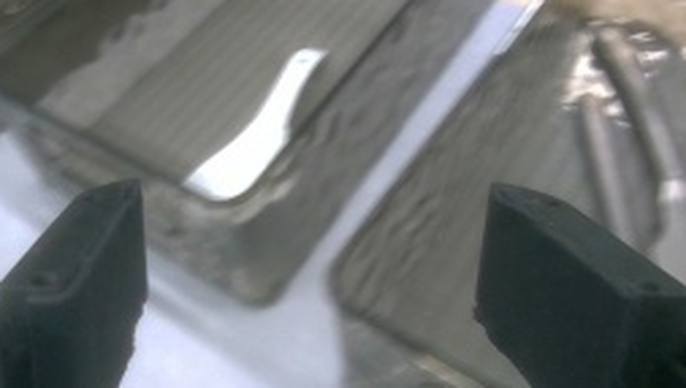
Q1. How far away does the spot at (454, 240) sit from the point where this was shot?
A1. Approx. 261 mm.

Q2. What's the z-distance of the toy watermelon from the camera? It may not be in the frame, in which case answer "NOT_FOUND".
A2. NOT_FOUND

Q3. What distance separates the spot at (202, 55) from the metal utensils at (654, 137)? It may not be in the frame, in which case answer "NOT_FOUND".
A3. Approx. 237 mm.

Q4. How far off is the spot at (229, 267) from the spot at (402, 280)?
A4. Approx. 71 mm.

